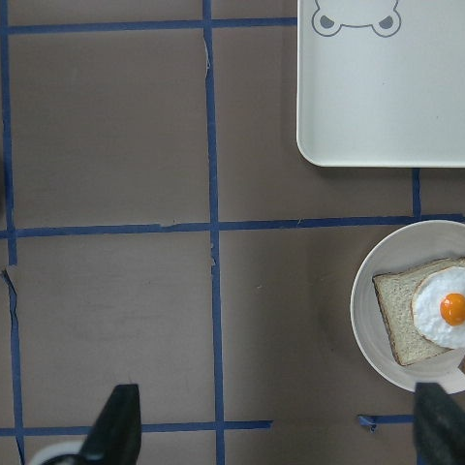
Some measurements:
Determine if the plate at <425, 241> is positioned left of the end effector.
no
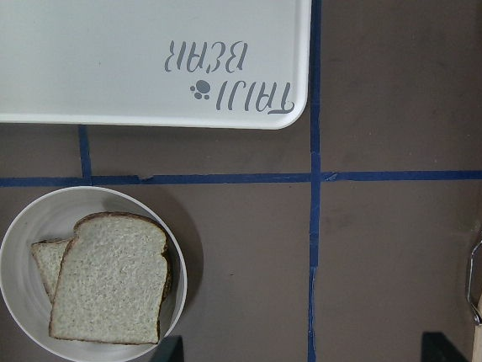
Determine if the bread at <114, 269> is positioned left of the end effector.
yes
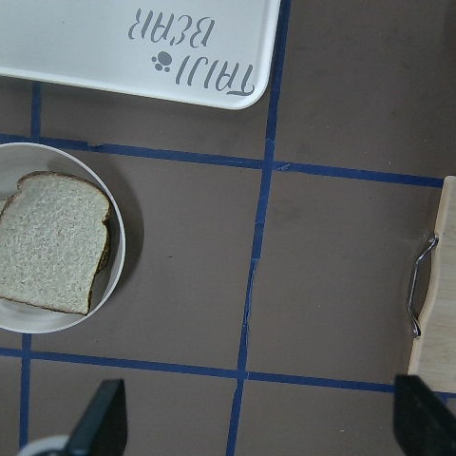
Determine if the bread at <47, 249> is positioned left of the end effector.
yes
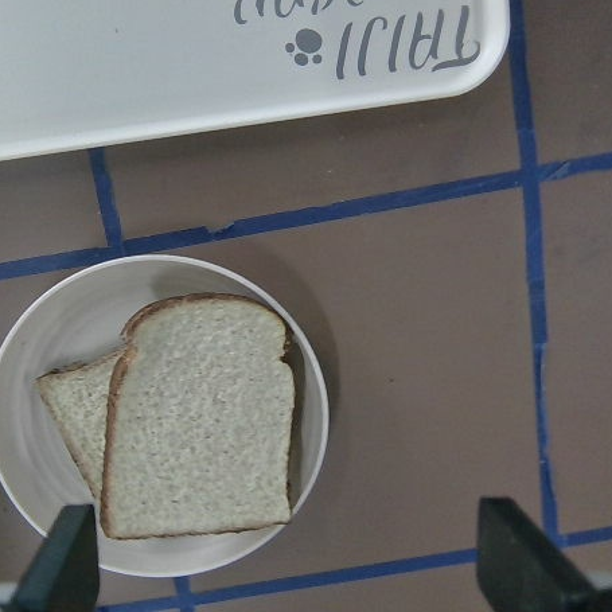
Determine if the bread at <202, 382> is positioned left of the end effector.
yes
